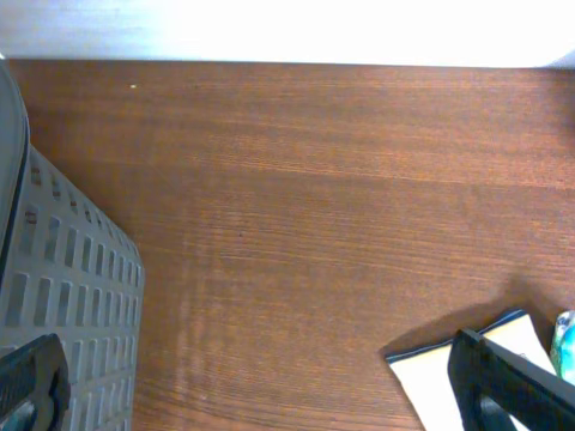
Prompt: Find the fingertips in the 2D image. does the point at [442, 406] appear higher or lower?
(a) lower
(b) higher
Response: a

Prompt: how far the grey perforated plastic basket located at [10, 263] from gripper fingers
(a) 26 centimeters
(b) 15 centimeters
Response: b

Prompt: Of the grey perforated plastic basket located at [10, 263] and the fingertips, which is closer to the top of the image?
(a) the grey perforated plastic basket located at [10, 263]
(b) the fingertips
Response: a

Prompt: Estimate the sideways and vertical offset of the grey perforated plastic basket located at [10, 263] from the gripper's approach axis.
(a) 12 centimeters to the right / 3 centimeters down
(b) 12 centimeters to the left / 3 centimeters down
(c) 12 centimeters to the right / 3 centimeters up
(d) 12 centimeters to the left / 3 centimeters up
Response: b

